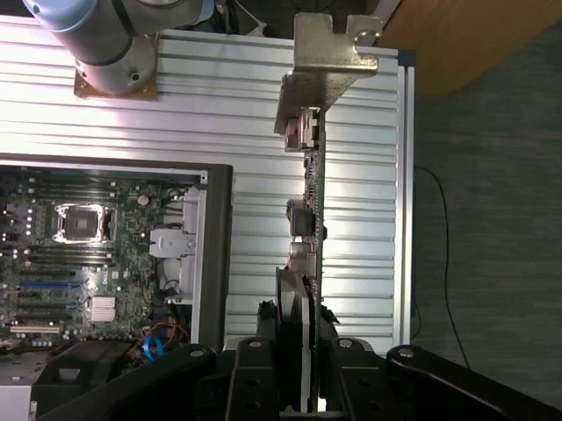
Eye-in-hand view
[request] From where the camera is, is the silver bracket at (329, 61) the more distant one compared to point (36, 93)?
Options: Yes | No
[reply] No
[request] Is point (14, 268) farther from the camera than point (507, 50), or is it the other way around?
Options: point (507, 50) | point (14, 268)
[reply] point (507, 50)
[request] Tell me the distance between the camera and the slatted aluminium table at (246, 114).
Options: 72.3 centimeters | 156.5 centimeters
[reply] 72.3 centimeters
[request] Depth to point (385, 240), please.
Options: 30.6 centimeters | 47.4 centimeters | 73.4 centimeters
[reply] 73.4 centimeters
